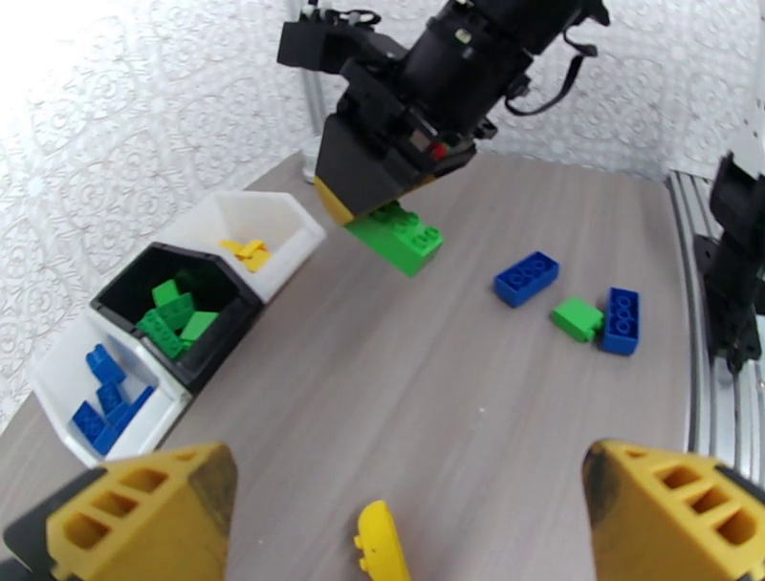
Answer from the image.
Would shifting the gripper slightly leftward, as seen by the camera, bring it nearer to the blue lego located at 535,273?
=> no
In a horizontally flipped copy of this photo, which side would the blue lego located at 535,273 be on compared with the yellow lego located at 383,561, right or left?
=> left
